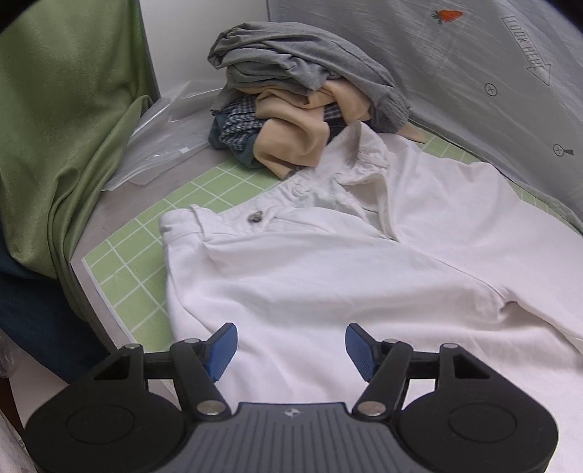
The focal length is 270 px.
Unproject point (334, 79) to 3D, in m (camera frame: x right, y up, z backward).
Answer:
(0.064, 0.268, -0.327)

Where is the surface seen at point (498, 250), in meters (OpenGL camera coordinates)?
(0.257, 0.017, -0.265)

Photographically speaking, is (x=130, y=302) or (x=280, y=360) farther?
(x=130, y=302)

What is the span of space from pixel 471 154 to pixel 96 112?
2.687 feet

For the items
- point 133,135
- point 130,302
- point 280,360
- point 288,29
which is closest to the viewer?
point 280,360

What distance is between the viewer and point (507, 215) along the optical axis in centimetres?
32.7

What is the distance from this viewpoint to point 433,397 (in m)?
0.059

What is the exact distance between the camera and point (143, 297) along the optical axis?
239mm

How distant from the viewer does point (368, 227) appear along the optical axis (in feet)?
0.892

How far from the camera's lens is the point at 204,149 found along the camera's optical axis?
416 millimetres

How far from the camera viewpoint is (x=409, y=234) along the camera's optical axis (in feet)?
0.880

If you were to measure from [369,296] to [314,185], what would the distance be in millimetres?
186

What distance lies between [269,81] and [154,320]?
35.3 cm

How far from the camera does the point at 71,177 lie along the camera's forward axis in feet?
1.065

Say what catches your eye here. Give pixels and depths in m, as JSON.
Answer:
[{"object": "dark button", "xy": [256, 217], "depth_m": 0.296}, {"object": "green grid mat", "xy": [128, 277], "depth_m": 0.253}]

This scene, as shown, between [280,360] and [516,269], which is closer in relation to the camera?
[280,360]

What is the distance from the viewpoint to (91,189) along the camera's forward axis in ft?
1.055

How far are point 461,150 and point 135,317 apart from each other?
0.658 metres
